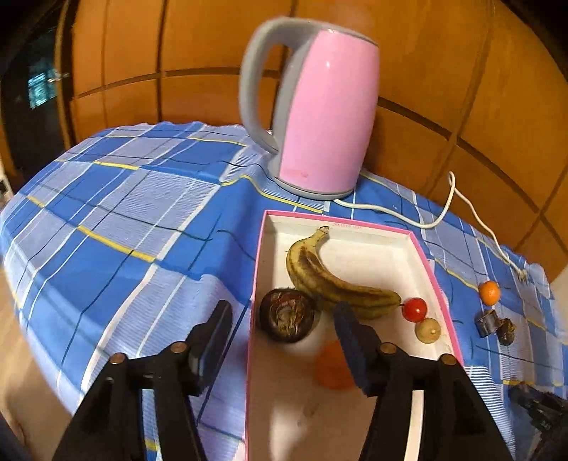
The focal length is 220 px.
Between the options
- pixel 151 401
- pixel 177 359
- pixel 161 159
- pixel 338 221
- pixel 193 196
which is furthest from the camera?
pixel 161 159

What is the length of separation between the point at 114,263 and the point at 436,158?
0.569 m

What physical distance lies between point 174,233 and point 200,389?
19.9cm

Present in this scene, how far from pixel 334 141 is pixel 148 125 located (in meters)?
0.562

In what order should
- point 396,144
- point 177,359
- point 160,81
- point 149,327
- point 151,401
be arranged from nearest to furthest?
point 177,359, point 151,401, point 149,327, point 396,144, point 160,81

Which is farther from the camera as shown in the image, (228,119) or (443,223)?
(228,119)

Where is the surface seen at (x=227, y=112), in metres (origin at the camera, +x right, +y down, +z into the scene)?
(-0.135, -0.333, 0.452)

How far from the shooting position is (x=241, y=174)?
0.298 meters

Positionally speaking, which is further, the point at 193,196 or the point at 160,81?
the point at 160,81

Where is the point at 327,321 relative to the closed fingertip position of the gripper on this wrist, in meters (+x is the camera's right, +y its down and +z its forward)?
(0.039, 0.029, 0.047)

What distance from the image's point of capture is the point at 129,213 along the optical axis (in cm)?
23.7

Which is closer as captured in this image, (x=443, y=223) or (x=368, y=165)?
(x=443, y=223)

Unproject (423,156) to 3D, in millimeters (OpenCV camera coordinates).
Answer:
(295, -190, 357)

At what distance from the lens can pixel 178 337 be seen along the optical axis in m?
0.147

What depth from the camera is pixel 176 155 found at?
1.145 feet

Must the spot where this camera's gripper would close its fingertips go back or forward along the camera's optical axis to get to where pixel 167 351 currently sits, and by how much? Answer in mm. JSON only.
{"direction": "back", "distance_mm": 61}

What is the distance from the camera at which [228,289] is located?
172 mm

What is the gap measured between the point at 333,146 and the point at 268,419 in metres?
0.285

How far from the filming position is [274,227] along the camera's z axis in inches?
9.30

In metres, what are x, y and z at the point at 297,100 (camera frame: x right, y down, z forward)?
(0.018, -0.171, 0.211)

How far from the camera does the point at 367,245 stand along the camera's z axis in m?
0.249

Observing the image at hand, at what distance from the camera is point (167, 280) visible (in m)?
0.183

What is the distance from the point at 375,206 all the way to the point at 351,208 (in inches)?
1.43

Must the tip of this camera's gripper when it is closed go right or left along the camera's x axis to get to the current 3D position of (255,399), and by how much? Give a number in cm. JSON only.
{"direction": "left", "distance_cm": 1.8}

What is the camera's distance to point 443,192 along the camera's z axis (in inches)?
15.15

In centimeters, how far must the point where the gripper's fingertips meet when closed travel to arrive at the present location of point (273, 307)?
2.9

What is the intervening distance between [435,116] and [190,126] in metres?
0.562
